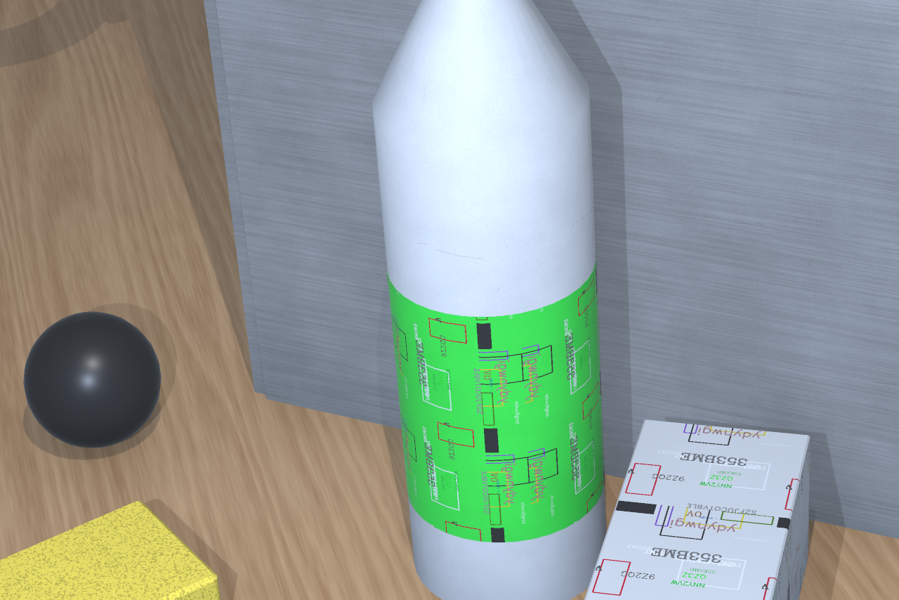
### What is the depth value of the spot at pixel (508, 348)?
98.2 centimetres.

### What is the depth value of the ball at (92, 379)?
114.3 centimetres.

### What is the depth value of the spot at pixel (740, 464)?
102.4 centimetres.

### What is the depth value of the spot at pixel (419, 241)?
96.7 centimetres.

